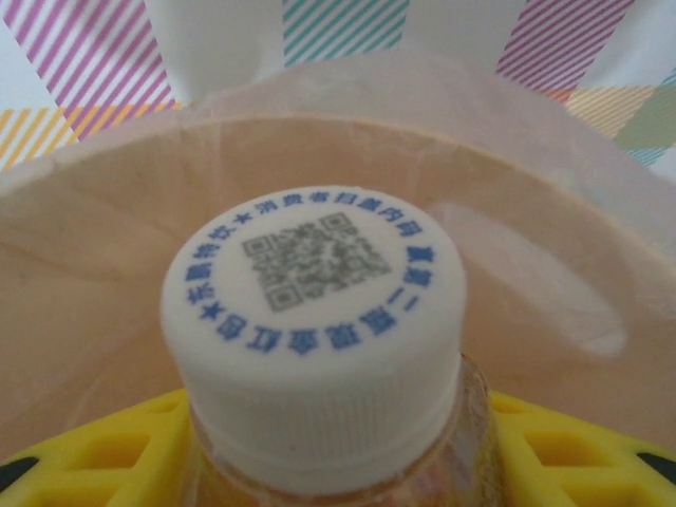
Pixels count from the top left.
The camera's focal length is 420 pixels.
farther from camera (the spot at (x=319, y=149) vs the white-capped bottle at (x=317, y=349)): spot at (x=319, y=149)
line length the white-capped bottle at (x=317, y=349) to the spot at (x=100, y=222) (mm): 126
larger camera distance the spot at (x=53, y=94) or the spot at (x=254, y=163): spot at (x=53, y=94)
